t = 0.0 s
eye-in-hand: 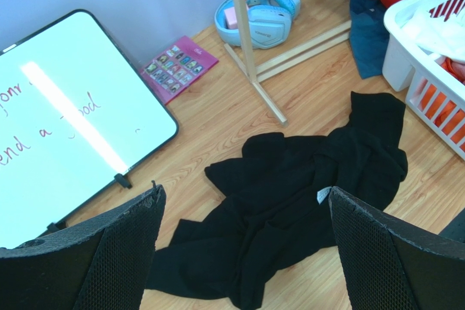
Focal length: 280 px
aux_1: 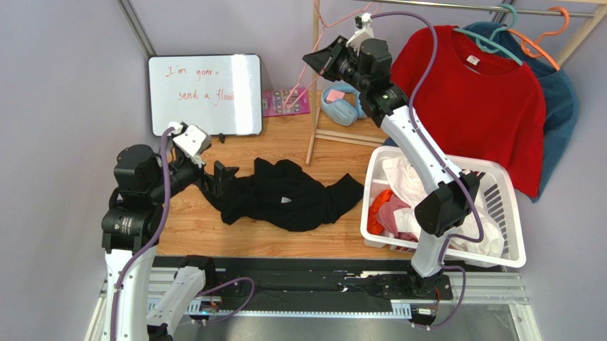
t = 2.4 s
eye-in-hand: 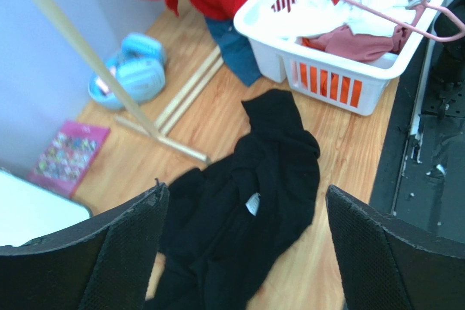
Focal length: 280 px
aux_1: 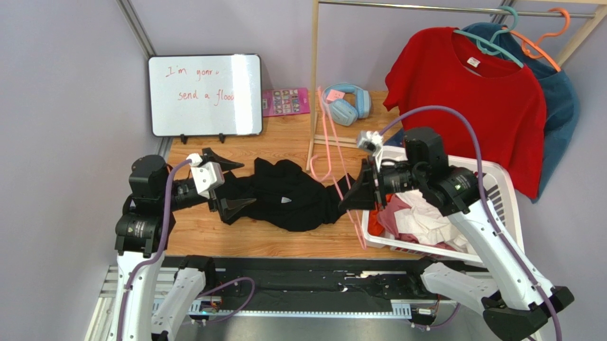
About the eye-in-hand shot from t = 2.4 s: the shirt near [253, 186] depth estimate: 44 centimeters
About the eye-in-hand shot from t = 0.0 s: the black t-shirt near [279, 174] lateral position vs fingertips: 5 centimeters to the right
